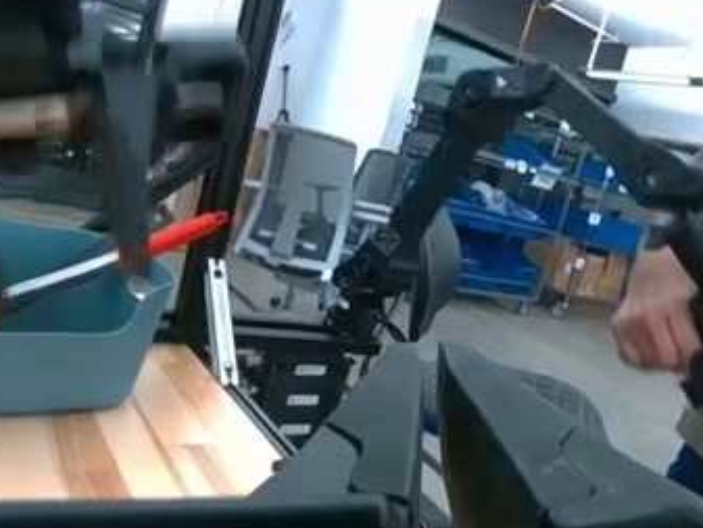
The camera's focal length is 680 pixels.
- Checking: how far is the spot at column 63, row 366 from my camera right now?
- 54.1 centimetres
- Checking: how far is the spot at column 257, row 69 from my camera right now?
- 74.2 centimetres
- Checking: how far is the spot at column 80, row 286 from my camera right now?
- 64.2 centimetres
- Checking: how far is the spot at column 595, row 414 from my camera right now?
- 133.6 centimetres
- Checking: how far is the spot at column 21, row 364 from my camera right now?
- 51.9 centimetres
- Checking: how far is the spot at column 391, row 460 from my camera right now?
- 6.7 centimetres
